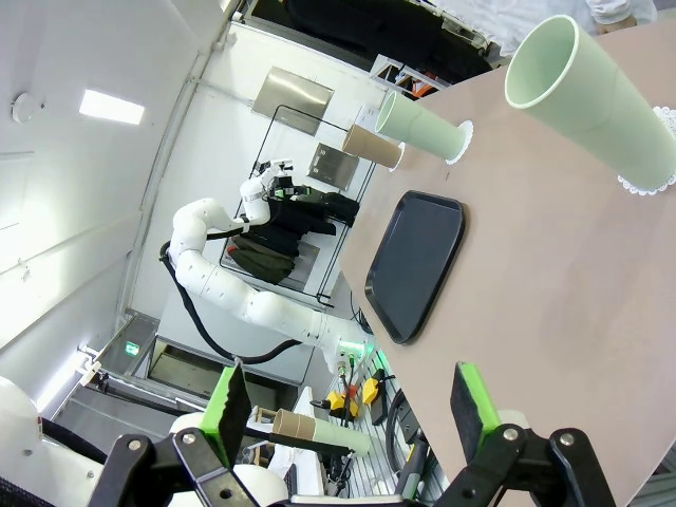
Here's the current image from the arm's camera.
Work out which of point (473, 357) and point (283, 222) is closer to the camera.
point (473, 357)

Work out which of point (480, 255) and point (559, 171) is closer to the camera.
point (559, 171)

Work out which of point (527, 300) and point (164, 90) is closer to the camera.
point (527, 300)

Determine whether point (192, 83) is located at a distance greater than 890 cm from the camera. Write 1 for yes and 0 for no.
0

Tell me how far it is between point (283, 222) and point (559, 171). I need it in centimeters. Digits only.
392.9

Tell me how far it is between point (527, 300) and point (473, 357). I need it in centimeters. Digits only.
10.2

